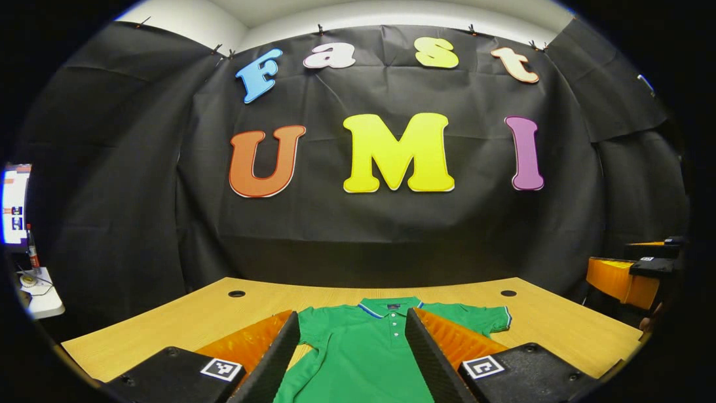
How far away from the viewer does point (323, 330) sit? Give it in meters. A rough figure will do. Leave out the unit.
0.36
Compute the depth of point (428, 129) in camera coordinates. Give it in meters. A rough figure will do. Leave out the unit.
0.64
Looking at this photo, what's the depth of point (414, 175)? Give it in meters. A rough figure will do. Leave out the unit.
0.63
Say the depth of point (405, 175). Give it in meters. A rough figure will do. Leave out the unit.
0.63
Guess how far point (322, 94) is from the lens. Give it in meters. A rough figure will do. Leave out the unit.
0.68
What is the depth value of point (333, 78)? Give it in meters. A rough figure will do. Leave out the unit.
0.68
